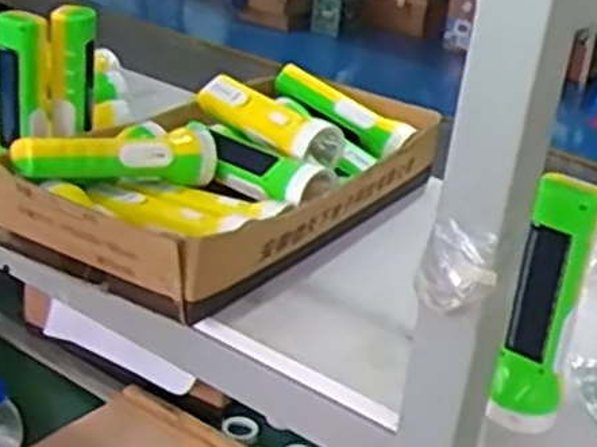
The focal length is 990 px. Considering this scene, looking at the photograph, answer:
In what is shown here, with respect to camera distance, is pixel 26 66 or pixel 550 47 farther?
pixel 26 66

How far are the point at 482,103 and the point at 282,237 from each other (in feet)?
1.020

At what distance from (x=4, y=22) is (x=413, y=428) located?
508 mm

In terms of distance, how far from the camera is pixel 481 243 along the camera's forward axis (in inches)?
20.79

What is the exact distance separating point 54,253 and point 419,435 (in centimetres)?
33.3

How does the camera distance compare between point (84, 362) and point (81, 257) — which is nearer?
point (81, 257)

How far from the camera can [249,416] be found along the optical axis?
5.050 ft

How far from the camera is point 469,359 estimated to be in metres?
0.559

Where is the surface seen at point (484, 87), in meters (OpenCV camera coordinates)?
(0.095, -0.069, 0.500)

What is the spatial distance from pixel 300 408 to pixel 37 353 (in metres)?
1.065

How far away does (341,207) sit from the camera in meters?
0.867

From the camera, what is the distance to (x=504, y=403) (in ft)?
2.144

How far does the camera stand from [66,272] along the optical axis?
0.781m

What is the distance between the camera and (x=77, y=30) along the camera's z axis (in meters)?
0.902

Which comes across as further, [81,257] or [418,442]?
[81,257]

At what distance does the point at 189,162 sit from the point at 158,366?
0.813 meters

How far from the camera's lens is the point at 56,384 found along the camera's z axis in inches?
66.30

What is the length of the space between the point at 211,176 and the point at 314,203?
0.117 meters

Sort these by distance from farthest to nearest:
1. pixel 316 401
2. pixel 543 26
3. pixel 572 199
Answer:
pixel 316 401 → pixel 572 199 → pixel 543 26

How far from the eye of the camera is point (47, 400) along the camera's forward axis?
5.466 ft

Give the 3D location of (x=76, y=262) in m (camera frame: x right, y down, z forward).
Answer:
(-0.171, 0.030, 0.764)

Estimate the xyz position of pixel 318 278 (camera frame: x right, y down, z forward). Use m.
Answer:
(0.017, 0.048, 0.855)

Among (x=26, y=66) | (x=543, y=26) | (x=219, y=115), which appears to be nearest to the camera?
(x=543, y=26)
